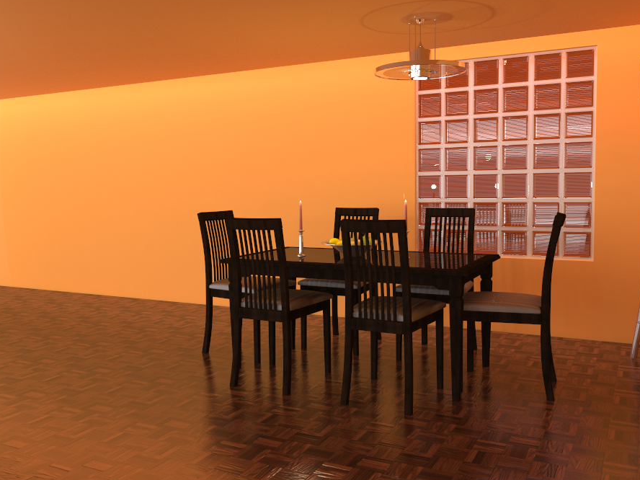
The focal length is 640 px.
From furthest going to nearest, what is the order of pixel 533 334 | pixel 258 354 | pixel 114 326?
pixel 114 326
pixel 533 334
pixel 258 354

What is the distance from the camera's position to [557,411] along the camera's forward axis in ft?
8.72

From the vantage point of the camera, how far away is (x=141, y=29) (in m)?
3.08

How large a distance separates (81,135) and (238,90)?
1680 mm

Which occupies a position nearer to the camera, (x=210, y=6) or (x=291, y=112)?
(x=210, y=6)

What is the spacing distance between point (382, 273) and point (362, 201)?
181 centimetres

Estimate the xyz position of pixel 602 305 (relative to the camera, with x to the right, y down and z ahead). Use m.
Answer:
(1.65, 0.38, 3.79)

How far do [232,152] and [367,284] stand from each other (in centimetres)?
176

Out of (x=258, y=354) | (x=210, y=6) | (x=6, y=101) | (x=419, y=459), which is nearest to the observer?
(x=419, y=459)

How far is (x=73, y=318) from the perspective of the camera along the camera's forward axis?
4.61m

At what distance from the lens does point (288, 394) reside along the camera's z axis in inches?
114

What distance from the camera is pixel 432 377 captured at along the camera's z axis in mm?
3139

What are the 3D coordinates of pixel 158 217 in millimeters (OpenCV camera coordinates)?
(-1338, -188, 5251)

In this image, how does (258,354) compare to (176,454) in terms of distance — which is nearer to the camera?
(176,454)

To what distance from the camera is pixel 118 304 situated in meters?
5.15

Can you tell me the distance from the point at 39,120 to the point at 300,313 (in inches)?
158

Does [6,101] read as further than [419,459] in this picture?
Yes

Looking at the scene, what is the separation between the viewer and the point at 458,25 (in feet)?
10.3

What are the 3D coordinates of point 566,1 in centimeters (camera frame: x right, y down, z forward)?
(106, -103, 276)

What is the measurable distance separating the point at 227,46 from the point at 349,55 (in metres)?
0.77

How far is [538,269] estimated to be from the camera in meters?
3.94

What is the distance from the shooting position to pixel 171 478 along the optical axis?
2075 mm

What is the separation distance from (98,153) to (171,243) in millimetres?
1094
